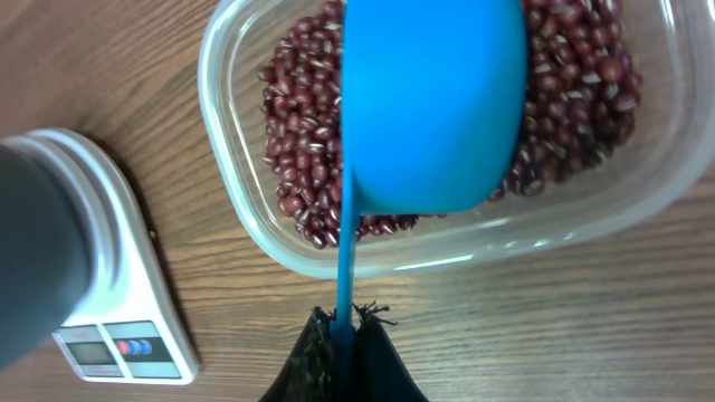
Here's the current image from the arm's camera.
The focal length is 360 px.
Tell me which of the spot at [83, 204] and the spot at [160, 353] sits nearer to the lens. -> The spot at [83, 204]
I'm wondering how far the spot at [207, 144] is from the spot at [160, 353]. In cm, please. Write numbers in words. -> Seventeen centimetres
Does the spot at [583, 58] or the spot at [207, 144] sit farther from the camera? -> The spot at [207, 144]
how far the spot at [423, 343] from the spot at [594, 29]
In cm, please. Write numbers in words. -> Seventeen centimetres
I'd like the distance from the camera to the spot at [423, 343]. In cm, please. Write numbers in words. -> Twenty-one centimetres
